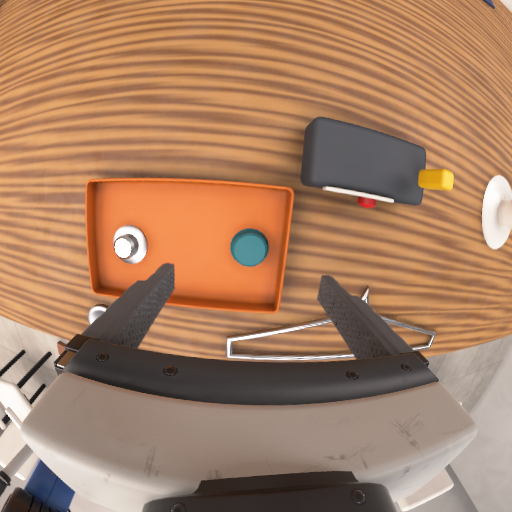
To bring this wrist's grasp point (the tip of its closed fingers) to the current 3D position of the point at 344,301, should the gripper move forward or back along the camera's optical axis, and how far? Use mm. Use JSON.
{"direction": "back", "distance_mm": 50}

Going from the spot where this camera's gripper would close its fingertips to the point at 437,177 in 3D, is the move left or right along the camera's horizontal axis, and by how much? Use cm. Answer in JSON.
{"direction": "right", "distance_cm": 21.6}

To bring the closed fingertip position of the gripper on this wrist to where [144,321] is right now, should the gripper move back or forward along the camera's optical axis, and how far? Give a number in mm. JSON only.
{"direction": "back", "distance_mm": 76}

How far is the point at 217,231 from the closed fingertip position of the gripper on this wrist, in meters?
0.147

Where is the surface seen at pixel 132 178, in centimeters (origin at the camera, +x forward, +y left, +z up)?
(28.2, 16.6, 10.4)

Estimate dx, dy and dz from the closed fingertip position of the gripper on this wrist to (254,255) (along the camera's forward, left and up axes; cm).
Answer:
(12.0, -0.5, 2.4)

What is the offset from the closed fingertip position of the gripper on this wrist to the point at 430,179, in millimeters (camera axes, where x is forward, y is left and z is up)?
(17, -215, 114)

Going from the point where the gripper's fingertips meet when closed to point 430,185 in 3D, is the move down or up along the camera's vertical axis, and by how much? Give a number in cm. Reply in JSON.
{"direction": "up", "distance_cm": 10.8}

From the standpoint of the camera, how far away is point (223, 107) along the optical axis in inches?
11.46

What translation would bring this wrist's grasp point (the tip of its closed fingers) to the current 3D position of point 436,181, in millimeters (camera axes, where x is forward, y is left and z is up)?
(7, -215, 109)

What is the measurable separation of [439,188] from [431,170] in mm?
25

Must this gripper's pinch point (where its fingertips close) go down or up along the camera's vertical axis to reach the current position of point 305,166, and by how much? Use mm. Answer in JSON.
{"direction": "up", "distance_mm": 138}

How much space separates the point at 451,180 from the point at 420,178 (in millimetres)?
46

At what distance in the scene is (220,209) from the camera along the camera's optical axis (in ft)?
1.069

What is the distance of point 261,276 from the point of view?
1.163 ft

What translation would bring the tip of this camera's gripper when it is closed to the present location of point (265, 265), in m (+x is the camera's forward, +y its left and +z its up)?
(0.144, -0.021, 0.009)

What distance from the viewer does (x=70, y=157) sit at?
0.952ft

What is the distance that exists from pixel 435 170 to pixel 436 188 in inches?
0.85

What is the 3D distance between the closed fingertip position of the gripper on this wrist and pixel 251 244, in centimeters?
12.2

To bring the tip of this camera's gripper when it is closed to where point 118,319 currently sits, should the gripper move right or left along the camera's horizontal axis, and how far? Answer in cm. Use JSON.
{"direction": "left", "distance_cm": 6.1}
